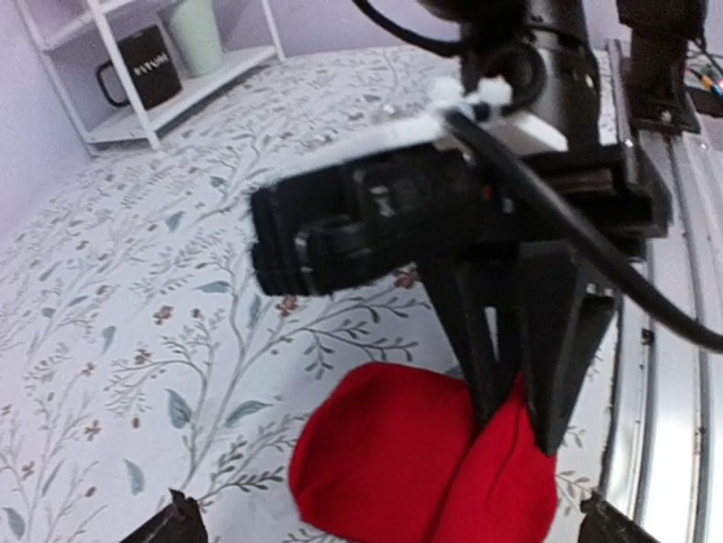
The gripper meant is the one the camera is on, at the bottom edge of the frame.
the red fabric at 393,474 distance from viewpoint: 17.2 cm
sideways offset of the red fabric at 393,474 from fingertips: right by 0.2 cm
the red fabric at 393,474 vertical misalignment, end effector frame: down by 4.9 cm
